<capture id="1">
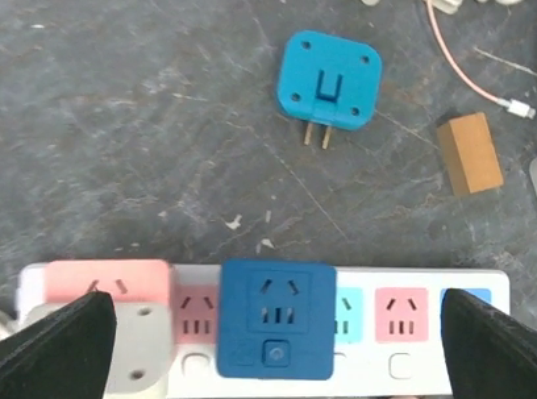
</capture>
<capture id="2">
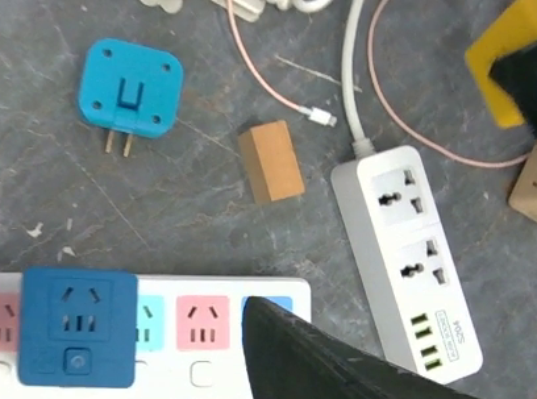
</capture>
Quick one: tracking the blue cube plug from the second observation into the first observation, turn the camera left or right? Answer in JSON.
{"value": "right"}
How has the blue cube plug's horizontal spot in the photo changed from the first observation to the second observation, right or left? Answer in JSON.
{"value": "left"}
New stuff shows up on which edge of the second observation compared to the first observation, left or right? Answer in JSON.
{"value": "right"}
